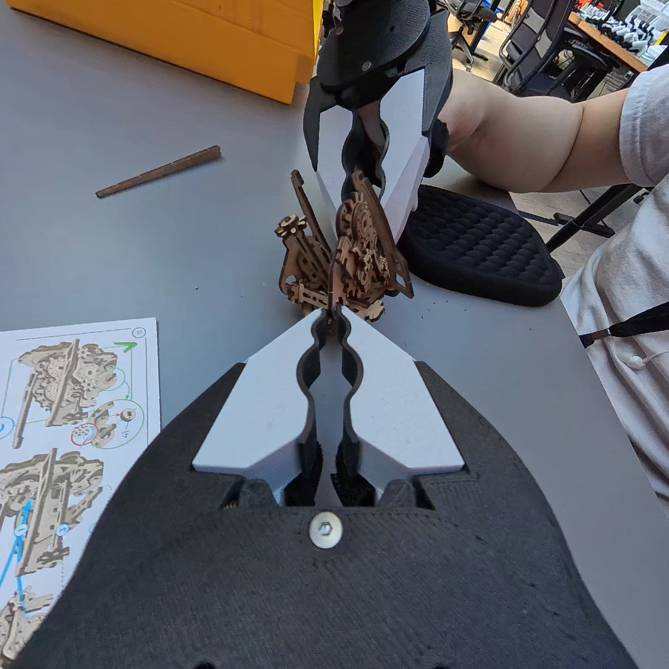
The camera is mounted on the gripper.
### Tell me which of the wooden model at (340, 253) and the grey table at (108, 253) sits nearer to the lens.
wooden model

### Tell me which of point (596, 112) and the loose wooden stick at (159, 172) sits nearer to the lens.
loose wooden stick at (159, 172)

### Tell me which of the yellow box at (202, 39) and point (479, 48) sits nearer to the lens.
yellow box at (202, 39)

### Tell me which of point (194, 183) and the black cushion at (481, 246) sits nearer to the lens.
point (194, 183)

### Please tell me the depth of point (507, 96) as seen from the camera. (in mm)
284

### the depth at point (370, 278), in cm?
15.7

